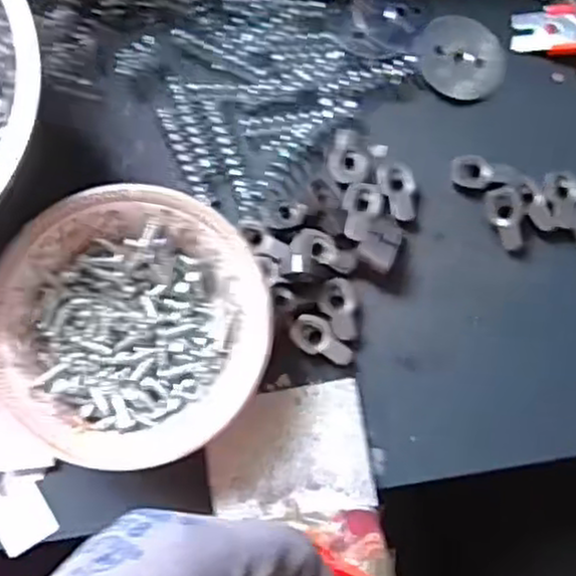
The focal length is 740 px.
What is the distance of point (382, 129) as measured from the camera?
1.248 ft

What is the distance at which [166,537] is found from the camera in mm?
220

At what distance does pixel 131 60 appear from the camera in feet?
1.26

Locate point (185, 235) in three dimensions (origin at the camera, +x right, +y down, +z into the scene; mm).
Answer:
(-47, -24, 340)

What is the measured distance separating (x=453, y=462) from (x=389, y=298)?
87 millimetres

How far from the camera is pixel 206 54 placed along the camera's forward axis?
387 mm

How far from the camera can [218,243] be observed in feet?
1.09

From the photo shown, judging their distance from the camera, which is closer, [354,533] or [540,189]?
[354,533]

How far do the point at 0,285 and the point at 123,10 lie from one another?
16.4cm

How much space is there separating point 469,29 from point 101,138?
202mm

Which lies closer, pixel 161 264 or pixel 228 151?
pixel 161 264

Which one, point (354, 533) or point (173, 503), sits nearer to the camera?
point (354, 533)

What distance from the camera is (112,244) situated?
0.34m

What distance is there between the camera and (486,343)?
374mm

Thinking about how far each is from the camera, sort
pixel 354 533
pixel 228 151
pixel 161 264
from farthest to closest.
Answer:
pixel 228 151, pixel 161 264, pixel 354 533

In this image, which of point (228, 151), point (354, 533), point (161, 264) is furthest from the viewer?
point (228, 151)

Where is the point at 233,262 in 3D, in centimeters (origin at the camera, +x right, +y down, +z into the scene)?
(-2.4, -1.1, 33.0)

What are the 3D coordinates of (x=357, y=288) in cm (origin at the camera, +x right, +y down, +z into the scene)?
(3.5, 0.0, 36.3)

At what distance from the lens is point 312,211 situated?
36.7 cm

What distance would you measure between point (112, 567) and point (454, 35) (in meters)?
0.31

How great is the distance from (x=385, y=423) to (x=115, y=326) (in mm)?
136

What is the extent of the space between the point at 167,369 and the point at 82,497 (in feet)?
0.25

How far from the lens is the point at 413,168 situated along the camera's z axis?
37.5 cm
